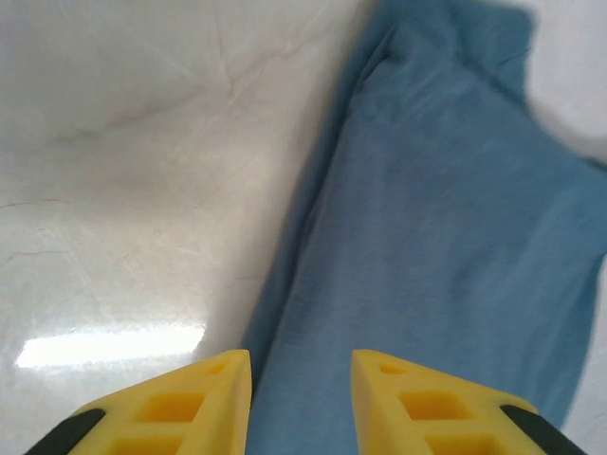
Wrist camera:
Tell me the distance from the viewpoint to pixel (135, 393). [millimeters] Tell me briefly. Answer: Measured from the camera, pixel (135, 393) is 68 mm away.
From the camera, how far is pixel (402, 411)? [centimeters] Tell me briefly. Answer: The range from the camera to pixel (402, 411) is 6.2 cm.
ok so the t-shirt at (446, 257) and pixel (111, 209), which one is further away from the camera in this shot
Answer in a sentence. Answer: Of the pair the t-shirt at (446, 257) and pixel (111, 209), the one farther out is the t-shirt at (446, 257).
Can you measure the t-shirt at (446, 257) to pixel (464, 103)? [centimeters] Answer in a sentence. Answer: As the crow flies, the t-shirt at (446, 257) to pixel (464, 103) is 6.8 cm.
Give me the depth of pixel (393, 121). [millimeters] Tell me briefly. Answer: Pixel (393, 121) lies at roughly 142 mm from the camera.
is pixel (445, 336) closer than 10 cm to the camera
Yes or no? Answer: No
